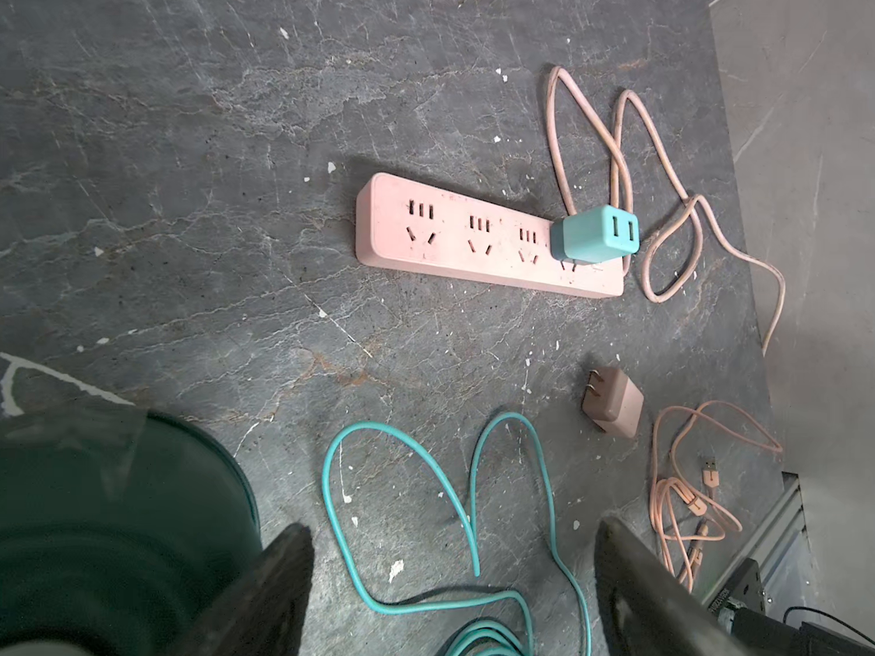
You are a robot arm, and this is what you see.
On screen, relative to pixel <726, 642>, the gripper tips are higher.
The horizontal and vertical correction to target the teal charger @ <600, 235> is 4 in right and 1 in up.
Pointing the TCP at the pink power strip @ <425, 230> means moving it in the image up.
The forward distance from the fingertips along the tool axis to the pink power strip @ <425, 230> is 6 in.
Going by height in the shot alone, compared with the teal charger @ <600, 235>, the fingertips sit lower.
